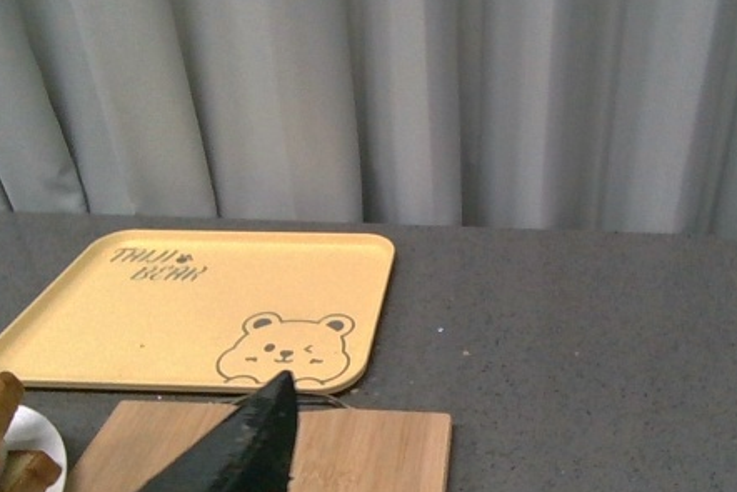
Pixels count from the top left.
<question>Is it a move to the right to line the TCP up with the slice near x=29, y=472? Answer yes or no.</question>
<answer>no</answer>
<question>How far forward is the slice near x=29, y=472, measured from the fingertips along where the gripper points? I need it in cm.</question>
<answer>~18.9 cm</answer>
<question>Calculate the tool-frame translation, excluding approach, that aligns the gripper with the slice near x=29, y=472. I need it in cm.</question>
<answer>left by 26.7 cm, down by 24.2 cm</answer>
